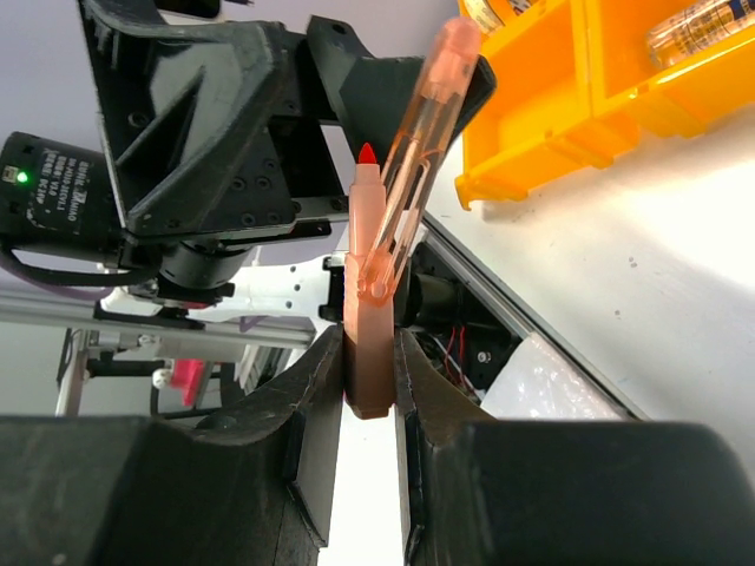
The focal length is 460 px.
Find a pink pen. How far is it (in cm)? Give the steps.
Position in the image: (420, 144)
Endpoints: (391, 150), (439, 167)
Size in the image = sqrt((439 - 391)^2 + (167 - 150)^2) = 51 px
Real size: about 1.4 cm
Distance from the camera = focal length * real size / size in the image = 460 * 1.4 / 51 = 12.6 cm
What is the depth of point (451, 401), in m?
0.09
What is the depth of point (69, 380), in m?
0.75
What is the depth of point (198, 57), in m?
0.12
